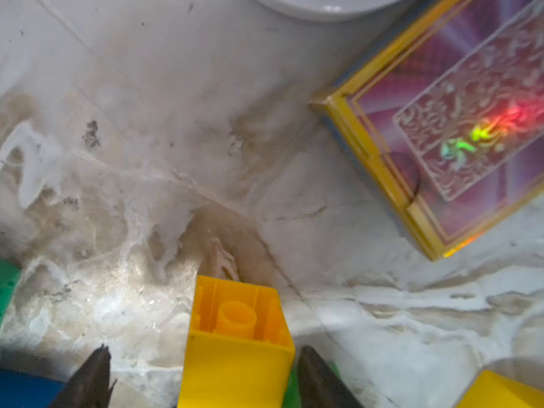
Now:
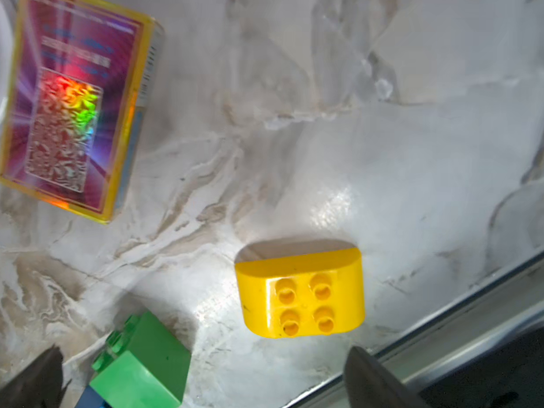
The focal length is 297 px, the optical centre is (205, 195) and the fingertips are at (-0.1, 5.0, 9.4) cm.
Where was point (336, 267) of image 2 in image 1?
out of view
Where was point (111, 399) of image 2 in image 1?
out of view
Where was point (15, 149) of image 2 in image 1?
[403, 73]
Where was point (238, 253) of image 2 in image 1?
[496, 360]
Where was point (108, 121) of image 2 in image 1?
out of view
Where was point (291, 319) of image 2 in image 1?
out of view
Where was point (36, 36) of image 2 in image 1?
out of view
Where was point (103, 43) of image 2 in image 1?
out of view
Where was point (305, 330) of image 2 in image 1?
out of view
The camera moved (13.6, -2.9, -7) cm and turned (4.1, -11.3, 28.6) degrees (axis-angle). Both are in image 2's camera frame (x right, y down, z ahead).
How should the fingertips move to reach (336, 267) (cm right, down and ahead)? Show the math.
Match in image 1: out of view, so can't triangulate
Depth by eye ≈ 13.7 cm
Right of the camera ≈ 6.1 cm
Down from the camera ≈ 3.1 cm
From the fingertips = (right, down, depth) − fingertips = (6.1, 3.1, 13.7) − (-0.1, 5.0, 9.4) = (6.2, -1.9, 4.3) cm
Would the fingertips close on that exact spot? no
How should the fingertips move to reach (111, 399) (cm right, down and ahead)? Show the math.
Match in image 1: out of view, so can't triangulate
Depth by eye ≈ 15.2 cm
Right of the camera ≈ -4.8 cm
Down from the camera ≈ 9.8 cm
From the fingertips = (right, down, depth) − fingertips = (-4.8, 9.8, 15.2) − (-0.1, 5.0, 9.4) = (-4.7, 4.8, 5.8) cm
Would the fingertips close on that exact spot? no
